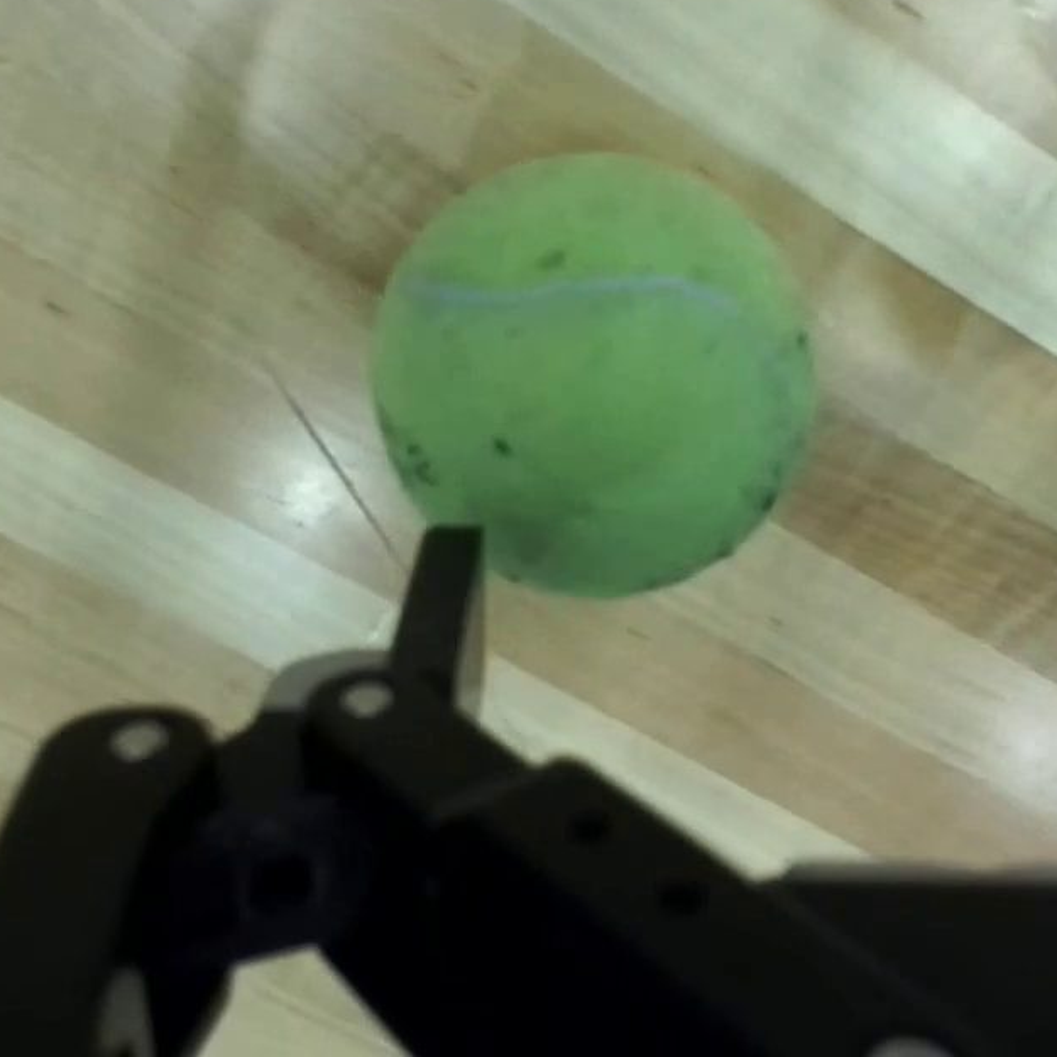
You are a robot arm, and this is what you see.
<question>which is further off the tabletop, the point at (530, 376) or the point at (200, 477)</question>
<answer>the point at (530, 376)</answer>
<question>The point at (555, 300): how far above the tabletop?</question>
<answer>about 0.052 m</answer>
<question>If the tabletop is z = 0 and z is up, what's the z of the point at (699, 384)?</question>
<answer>about 0.054 m</answer>
